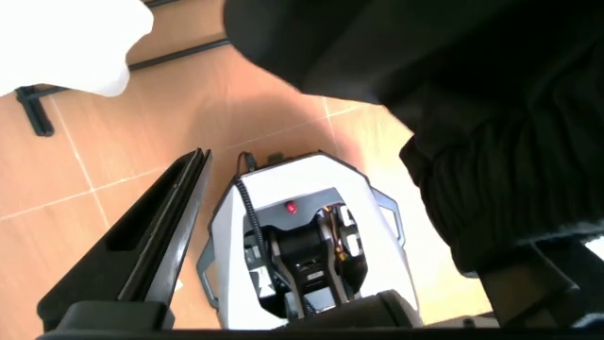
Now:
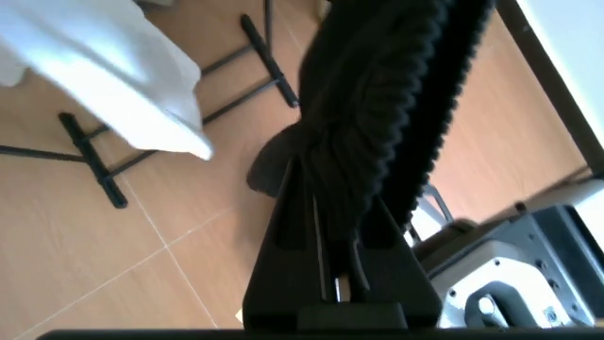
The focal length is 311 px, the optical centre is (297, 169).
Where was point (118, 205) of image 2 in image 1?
[40, 132]
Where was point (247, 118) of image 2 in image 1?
[214, 68]
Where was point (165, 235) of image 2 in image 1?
[93, 178]
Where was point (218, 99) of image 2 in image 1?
[184, 36]
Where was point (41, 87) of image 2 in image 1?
out of view
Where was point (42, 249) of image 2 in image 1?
out of view
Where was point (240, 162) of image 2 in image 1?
[195, 117]
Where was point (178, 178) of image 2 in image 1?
[120, 118]
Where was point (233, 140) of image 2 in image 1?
[192, 89]
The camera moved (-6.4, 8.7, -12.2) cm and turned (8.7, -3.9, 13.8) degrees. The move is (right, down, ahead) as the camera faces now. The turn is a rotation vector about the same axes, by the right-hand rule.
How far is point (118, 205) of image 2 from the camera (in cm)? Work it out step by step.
Same point in image 1: (40, 132)
Lens distortion: small
Without the rotation = (40, 132) rotated by (-8.7, 3.9, -13.8) degrees = (76, 237)
Disparity in x = 76 - 118 = -42 px
Pixels from centre = 76 - 297 = -221 px
Depth = (focal length * move right - pixels from centre * move ahead) / disparity = (311 * (-6.4) - (-221) * (-12.2)) / (-42) = (-1990.4 - 2696.2) / (-42) = -4686.6 / (-42) = 111.6 cm
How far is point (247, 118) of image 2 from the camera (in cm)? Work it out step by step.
Same point in image 1: (214, 68)
Lens distortion: small
Without the rotation = (214, 68) rotated by (-8.7, 3.9, -13.8) degrees = (223, 138)
Disparity in x = 223 - 247 = -24 px
Pixels from centre = 223 - 297 = -74 px
Depth = (focal length * move right - pixels from centre * move ahead) / disparity = (311 * (-6.4) - (-74) * (-12.2)) / (-24) = (-1990.4 - 902.8) / (-24) = -2893.2 / (-24) = 120.5 cm
